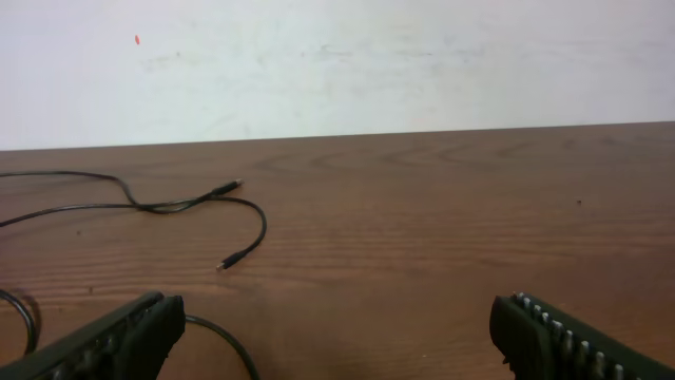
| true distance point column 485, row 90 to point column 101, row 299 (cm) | 63.3 |
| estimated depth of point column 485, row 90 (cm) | 61.5 |
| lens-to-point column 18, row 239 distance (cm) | 37.3 |
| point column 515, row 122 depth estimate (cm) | 65.7 |
